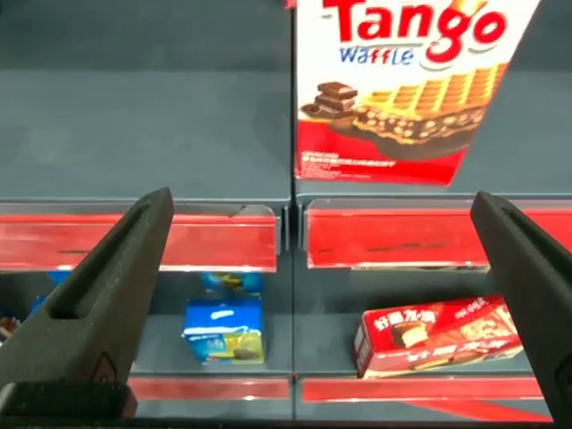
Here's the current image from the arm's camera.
Estimate the true distance between the red box at 435,334 and the blue packet at 225,328. (Unit: meters) Round it.
Answer:
0.26 meters
distance from the point at 344,387 to the point at 180,26 in meters? Round it.
Answer:
0.51 meters
Which is closer to where the photo was taken from, the point at 414,391 or the red box at 435,334?
Answer:
the red box at 435,334
Depth reading at the blue packet at 225,328 in meters? Round it.
Answer:
0.48 meters
Is the point at 344,387 less than 0.72 meters away from where the picture was taken? (Y/N)
Answer:
Y
How much distance separates the camera from the point at 53,321 in meters? Round it.
Answer:
0.07 meters
